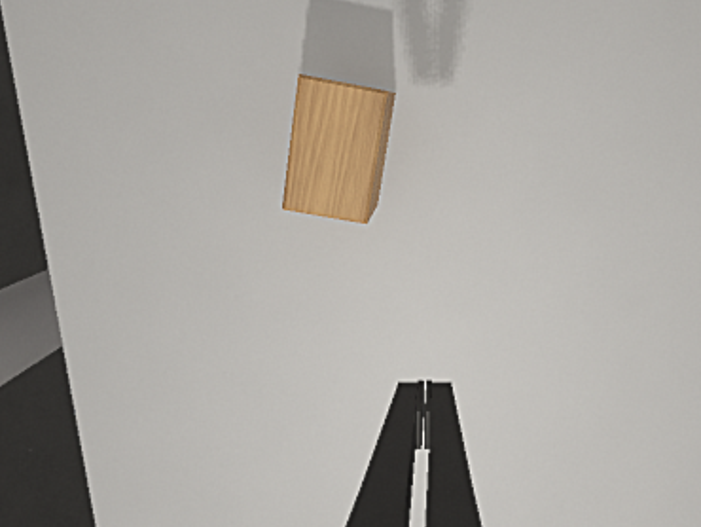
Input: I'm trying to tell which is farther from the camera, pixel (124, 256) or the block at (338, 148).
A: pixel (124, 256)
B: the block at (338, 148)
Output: A: pixel (124, 256)
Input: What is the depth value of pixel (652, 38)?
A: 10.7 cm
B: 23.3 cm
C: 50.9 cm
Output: B: 23.3 cm
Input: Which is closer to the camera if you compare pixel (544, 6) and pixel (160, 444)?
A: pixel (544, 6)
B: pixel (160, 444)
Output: A: pixel (544, 6)
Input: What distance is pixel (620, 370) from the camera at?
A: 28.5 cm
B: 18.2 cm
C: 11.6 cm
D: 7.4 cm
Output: A: 28.5 cm
